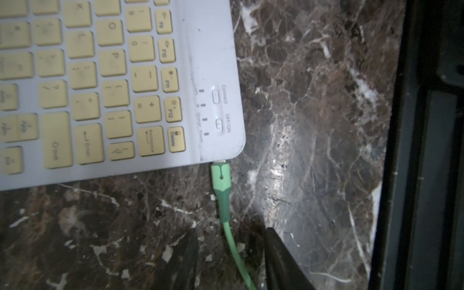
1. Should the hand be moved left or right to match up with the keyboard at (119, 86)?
Looks like left.
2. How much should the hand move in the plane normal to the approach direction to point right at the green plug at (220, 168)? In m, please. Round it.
The gripper should go 0.01 meters to the left and 0.03 meters up.
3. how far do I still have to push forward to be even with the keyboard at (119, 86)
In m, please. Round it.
That'd be 0.04 meters.
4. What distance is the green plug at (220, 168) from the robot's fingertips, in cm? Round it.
4 centimeters.
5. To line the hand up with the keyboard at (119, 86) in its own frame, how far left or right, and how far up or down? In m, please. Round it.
The sideways and vertical offset from the gripper's axis to the keyboard at (119, 86) is 0.06 meters to the left and 0.07 meters up.
